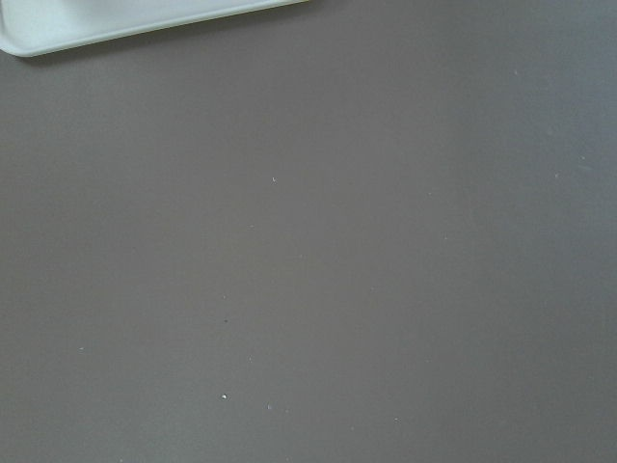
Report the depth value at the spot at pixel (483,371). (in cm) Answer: 34.9 cm.
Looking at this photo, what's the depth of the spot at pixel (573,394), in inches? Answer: 13.6 in.
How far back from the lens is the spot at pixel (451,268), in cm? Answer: 35.2 cm.
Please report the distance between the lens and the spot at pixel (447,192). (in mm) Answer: 353 mm.
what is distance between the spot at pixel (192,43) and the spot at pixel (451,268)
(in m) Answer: 0.277 m.
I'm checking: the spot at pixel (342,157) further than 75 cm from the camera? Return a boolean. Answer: False
